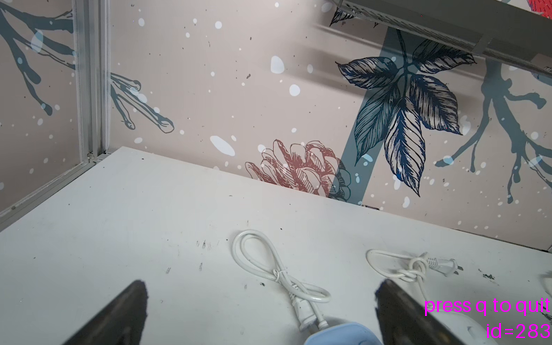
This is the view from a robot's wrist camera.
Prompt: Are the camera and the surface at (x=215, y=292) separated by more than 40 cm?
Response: No.

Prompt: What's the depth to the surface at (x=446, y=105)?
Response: Around 54.0 cm.

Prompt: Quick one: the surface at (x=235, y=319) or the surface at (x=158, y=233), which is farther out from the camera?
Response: The surface at (x=158, y=233).

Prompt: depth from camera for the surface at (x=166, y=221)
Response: Around 35.9 cm.

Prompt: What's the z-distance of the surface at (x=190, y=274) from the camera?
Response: Around 30.0 cm.

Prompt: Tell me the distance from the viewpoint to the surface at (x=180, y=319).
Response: Around 25.5 cm.

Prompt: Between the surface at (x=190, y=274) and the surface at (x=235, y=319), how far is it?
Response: Around 7.5 cm.

